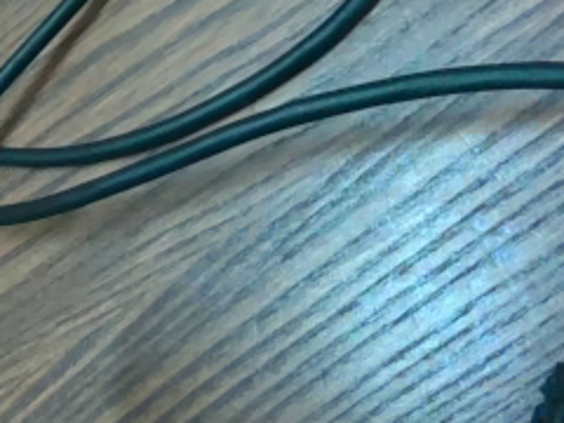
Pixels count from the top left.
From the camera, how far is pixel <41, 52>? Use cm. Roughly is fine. 19 cm
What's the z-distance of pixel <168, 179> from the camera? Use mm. 171 mm
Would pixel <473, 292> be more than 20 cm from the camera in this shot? no
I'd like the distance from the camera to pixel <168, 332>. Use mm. 165 mm
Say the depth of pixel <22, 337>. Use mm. 175 mm
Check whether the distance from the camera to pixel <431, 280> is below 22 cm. yes
